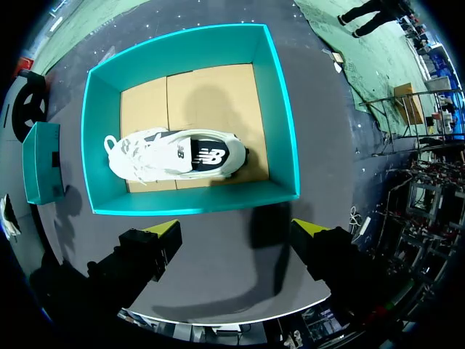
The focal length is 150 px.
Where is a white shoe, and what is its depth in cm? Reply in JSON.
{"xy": [174, 156], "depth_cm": 23.4}
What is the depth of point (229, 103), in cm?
32.1
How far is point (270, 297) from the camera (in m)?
0.385
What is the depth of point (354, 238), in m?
1.242
